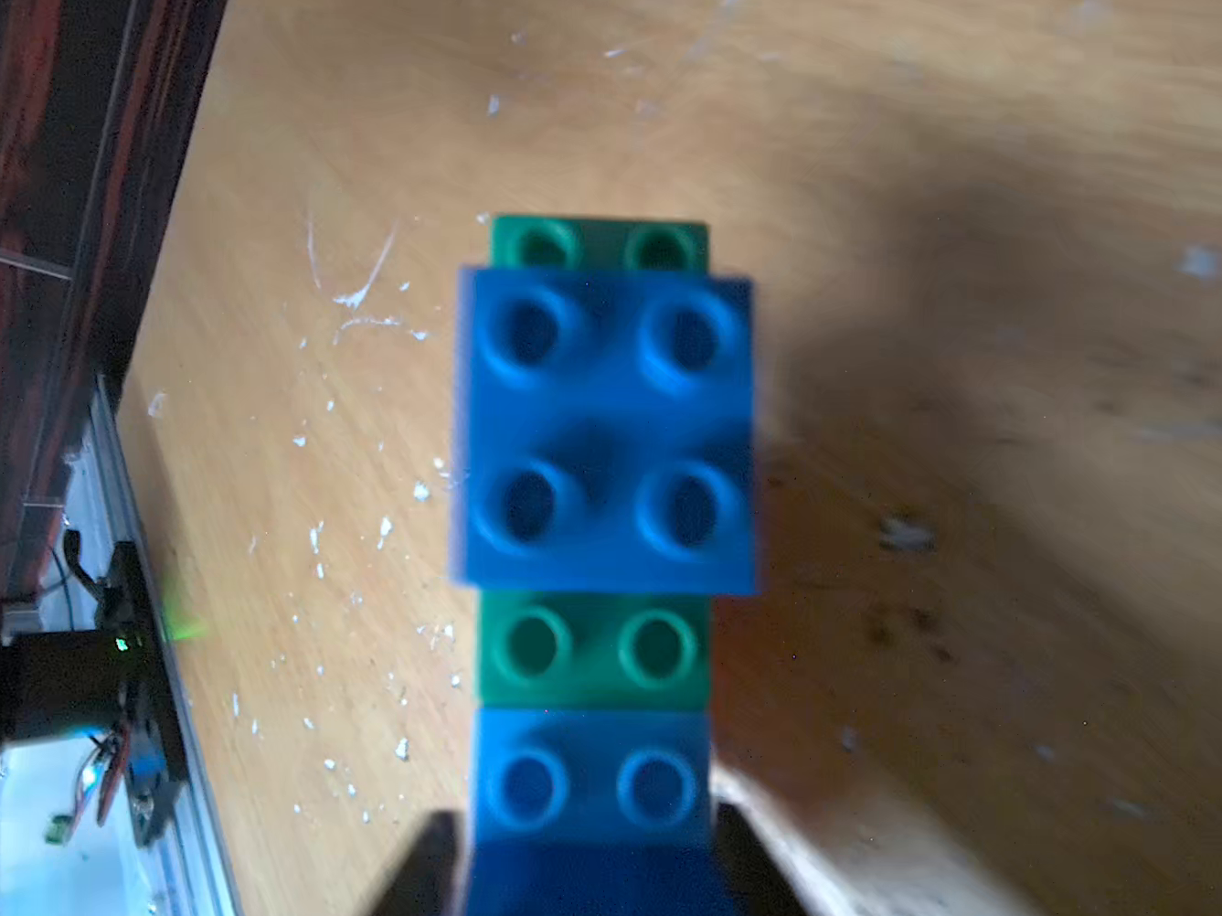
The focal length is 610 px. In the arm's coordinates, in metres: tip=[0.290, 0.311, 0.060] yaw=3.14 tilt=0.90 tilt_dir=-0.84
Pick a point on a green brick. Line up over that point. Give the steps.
Green brick: at (530, 242)
Where the gripper would land: (720, 774)
Gap right in the image: about 0.011 m, ignoring height (the point only appears left of the landing spot because of the viewpoint)
Gap up in the image: about 0.080 m
Image right, in the arm's axes = (cos(yaw), sin(yaw)) = (cos(3.14), sin(3.14)) = (-1.000, 0.002)
Image up, in the arm's axes = (-sin(yaw), cos(yaw)) = (-0.002, -1.000)
Move = gap right * image right + gap up * image up = 0.011 * (-1.000, 0.002) + 0.080 * (-0.002, -1.000) = (-0.011, -0.080) m
New position = tip + move = (0.290, 0.311) + (-0.011, -0.080) = (0.279, 0.231) m
Length of the move = sqrt((-0.011)^2 + (-0.080)^2) = 0.081 m
Lined up before moving (within 0.02 m)? 0.081 >= 0.02, so no
